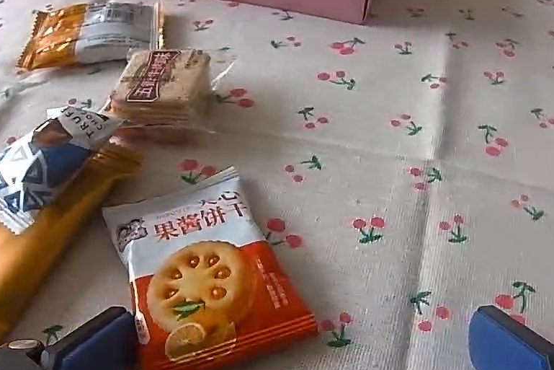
* **object width the orange jam-biscuit packet at [213, 296]:** 4.4 cm.
* **depth at the orange jam-biscuit packet at [213, 296]:** 14.8 cm.
